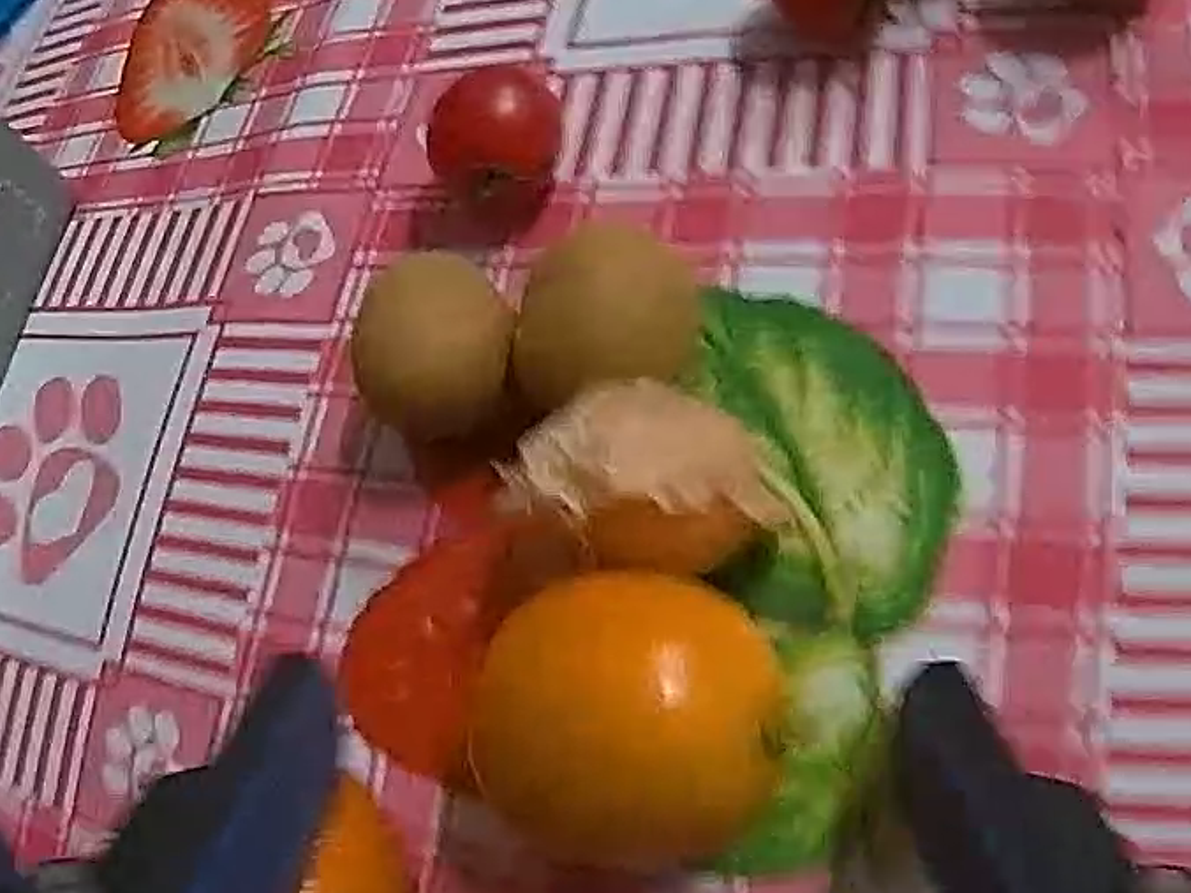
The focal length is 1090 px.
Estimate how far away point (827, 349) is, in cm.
14.8
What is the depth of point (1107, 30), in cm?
15.3
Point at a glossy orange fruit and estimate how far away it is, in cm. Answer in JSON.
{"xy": [626, 717], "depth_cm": 10.6}
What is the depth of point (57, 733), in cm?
16.7
